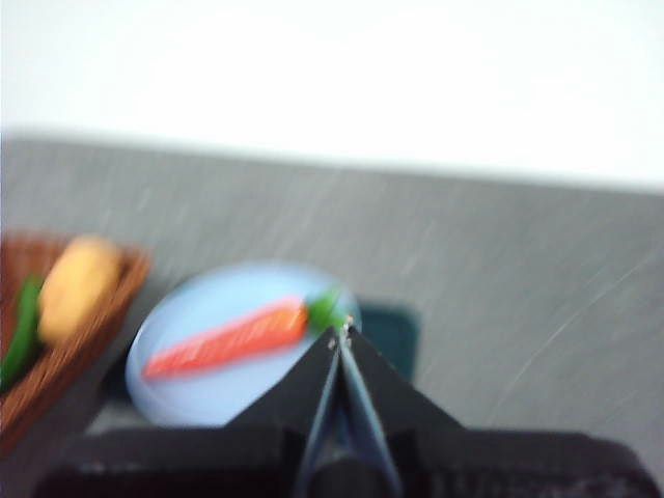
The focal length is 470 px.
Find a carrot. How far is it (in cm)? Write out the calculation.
Position in the image: (229, 336)
Edges: (143, 374), (333, 305)
Apparent span = sqrt((333 - 143)^2 + (374 - 305)^2) = 202 px
True span: about 17.4 cm
Depth = focal length * true span / apparent span = 470 * 17.4 / 202 = 40.5 cm
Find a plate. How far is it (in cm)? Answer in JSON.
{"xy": [209, 312], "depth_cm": 48.0}
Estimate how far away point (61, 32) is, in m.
0.81
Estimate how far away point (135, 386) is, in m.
0.39
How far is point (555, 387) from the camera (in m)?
0.42
